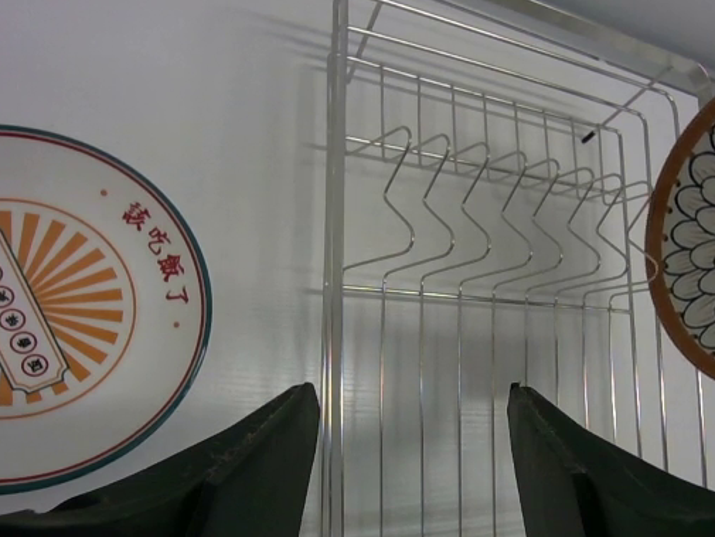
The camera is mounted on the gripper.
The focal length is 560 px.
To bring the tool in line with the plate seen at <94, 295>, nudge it left.
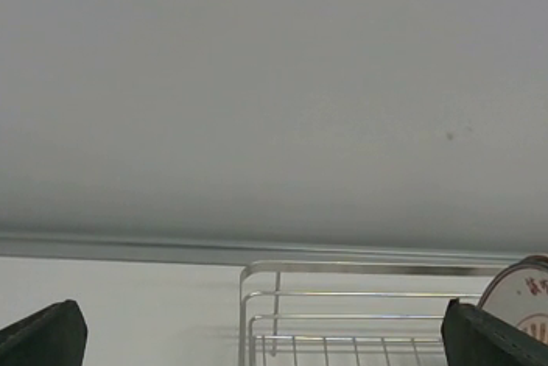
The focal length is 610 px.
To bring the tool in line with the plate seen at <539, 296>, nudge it right.
